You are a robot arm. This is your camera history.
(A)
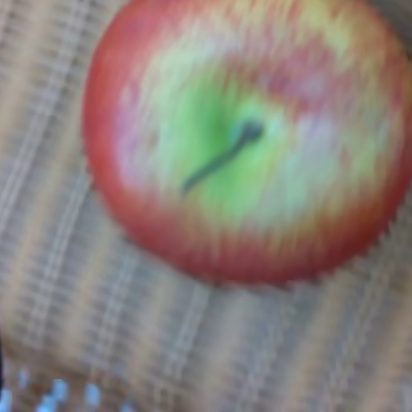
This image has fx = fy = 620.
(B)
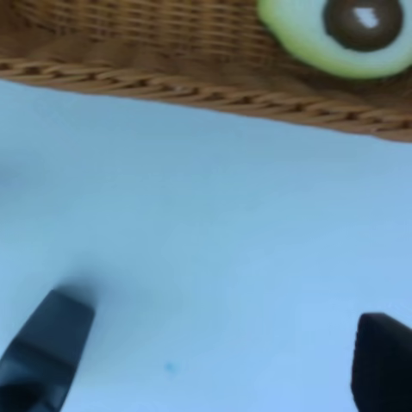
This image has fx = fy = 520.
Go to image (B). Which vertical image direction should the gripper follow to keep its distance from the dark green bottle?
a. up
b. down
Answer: a. up
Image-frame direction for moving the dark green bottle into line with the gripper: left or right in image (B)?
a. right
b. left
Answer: a. right
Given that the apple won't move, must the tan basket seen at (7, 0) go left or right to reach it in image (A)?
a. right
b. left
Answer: a. right
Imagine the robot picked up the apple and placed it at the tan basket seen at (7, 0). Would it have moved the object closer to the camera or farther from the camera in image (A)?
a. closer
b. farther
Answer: b. farther
